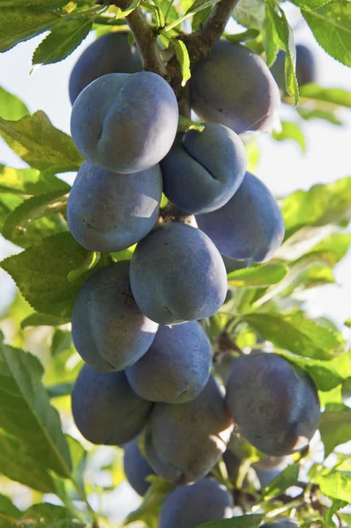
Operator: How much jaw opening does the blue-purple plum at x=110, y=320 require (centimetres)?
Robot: Best guess: 3.5 centimeters.
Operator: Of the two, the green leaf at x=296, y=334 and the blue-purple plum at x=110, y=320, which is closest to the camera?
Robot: Looks like the blue-purple plum.
